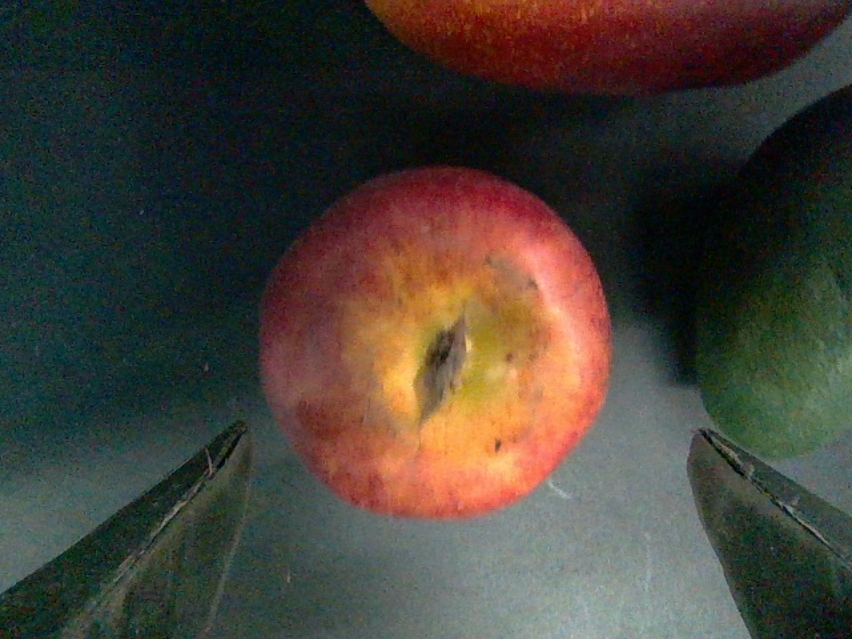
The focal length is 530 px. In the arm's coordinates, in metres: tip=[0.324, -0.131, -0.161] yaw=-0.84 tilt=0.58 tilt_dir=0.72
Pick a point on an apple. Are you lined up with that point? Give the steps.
Apple: pixel (435, 338)
Going straight down, the gripper lands at: (467, 444)
Error right in the image ≈ -0.007 m
Error up in the image ≈ 0.019 m
Image right, in the arm's axes = (cos(yaw), sin(yaw)) = (cos(-0.84), sin(-0.84)) = (0.667, -0.745)
Image up, in the arm's axes = (-sin(yaw), cos(yaw)) = (0.745, 0.667)
Move = error right × image right + error up × image up = -0.007 × (0.667, -0.745) + 0.019 × (0.745, 0.667) = (0.009, 0.018) m
Target = tip + move = (0.324, -0.131) + (0.009, 0.018) = (0.333, -0.113) m
Length of the move = √(0.009² + 0.018²) = 0.02012 m
Lined up (within 0.02 m)? 0.02012 ≥ 0.02, so no
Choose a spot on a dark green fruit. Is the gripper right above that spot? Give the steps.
Dark green fruit: pixel (787, 294)
Going straight down, the gripper lands at: (467, 444)
Error right in the image ≈ 0.061 m
Error up in the image ≈ 0.030 m
Image right, in the arm's axes = (cos(yaw), sin(yaw)) = (cos(-0.84), sin(-0.84)) = (0.667, -0.745)
Image up, in the arm's axes = (-sin(yaw), cos(yaw)) = (0.745, 0.667)
Move = error right × image right + error up × image up = 0.061 × (0.667, -0.745) + 0.030 × (0.745, 0.667) = (0.063, -0.025) m
Target = tip + move = (0.324, -0.131) + (0.063, -0.025) = (0.387, -0.156) m
Length of the move = √(0.063² + (-0.025)²) = 0.068 m
Lined up (within 0.02 m)? 0.068 ≥ 0.02, so no
